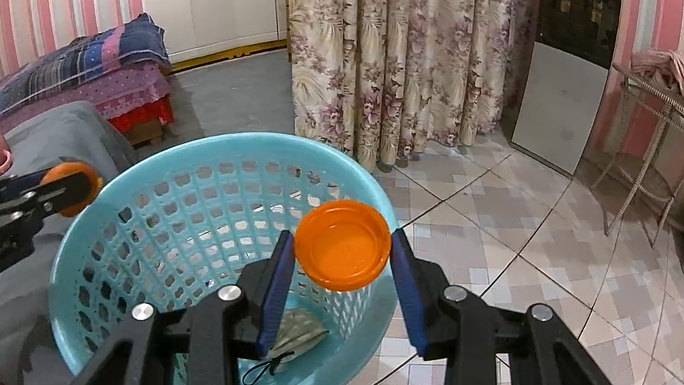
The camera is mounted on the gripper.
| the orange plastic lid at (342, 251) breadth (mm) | 40 |
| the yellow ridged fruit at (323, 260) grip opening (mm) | no yellow ridged fruit visible |
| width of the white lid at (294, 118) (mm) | can't see any white lid |
